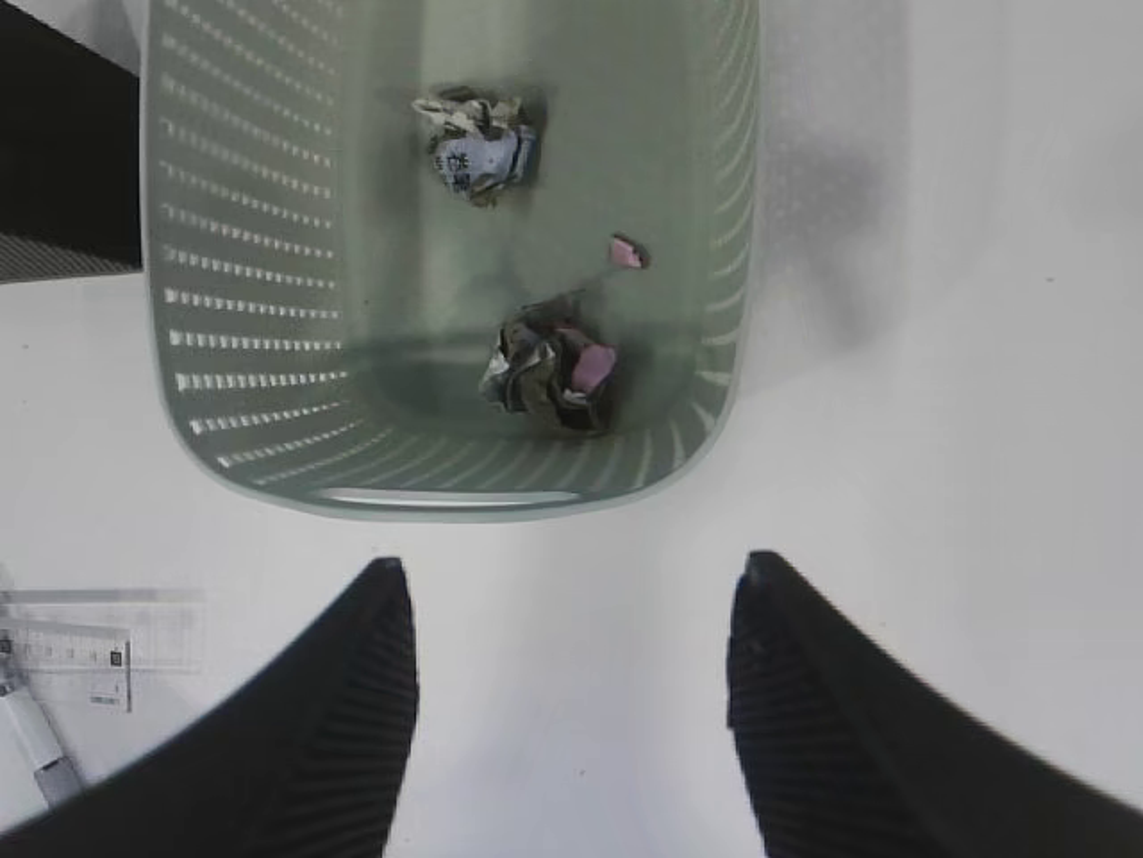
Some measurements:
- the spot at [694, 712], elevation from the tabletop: 0 mm
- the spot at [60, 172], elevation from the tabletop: 48 mm
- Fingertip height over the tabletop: 176 mm
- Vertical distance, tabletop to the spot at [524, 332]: 23 mm
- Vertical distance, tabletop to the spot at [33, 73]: 59 mm
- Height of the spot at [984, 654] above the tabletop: 0 mm
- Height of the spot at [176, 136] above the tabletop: 82 mm
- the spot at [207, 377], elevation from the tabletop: 78 mm
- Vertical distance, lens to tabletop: 295 mm
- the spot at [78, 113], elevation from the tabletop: 39 mm
